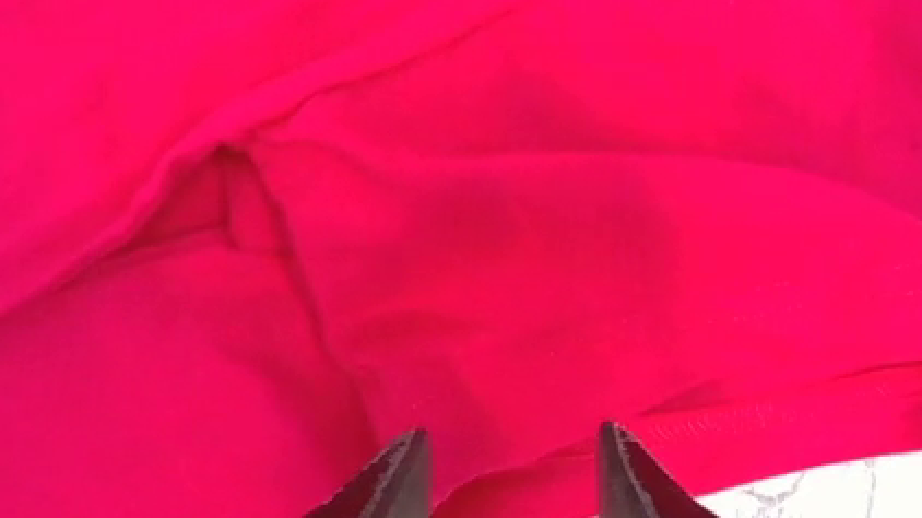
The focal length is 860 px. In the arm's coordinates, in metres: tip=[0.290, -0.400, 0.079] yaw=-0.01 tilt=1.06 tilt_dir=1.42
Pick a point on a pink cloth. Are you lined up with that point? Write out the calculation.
Pink cloth: pixel (247, 151)
Going straight down, the gripper lands at: (465, 460)
Error right in the image ≈ -0.050 m
Error up in the image ≈ 0.071 m
Image right, in the arm's axes = (cos(yaw), sin(yaw)) = (cos(-0.01), sin(-0.01)) = (1.000, -0.010)
Image up, in the arm's axes = (-sin(yaw), cos(yaw)) = (0.010, 1.000)
Move = error right × image right + error up × image up = -0.050 × (1.000, -0.010) + 0.071 × (0.010, 1.000) = (-0.049, 0.071) m
Goal = tip + move = (0.290, -0.400) + (-0.049, 0.071) = (0.241, -0.329) m
Distance to move = √((-0.049)² + 0.071²) = 0.086 m
Lined up (within 0.02 m)? 0.086 ≥ 0.02, so no
